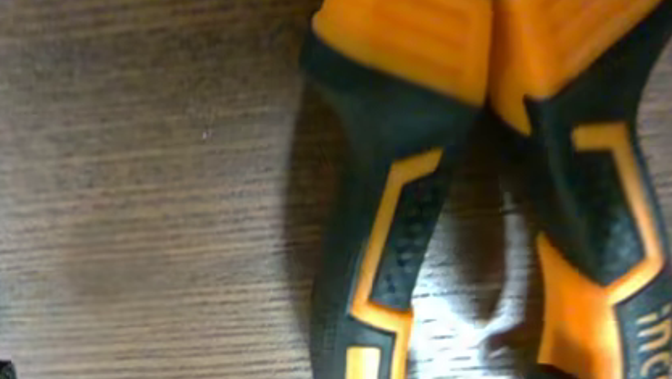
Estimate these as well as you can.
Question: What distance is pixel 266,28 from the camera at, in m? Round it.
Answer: About 0.08 metres

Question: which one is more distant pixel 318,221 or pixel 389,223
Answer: Pixel 318,221

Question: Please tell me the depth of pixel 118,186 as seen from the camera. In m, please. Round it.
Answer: About 0.09 metres

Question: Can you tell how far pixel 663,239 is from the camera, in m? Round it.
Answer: About 0.08 metres

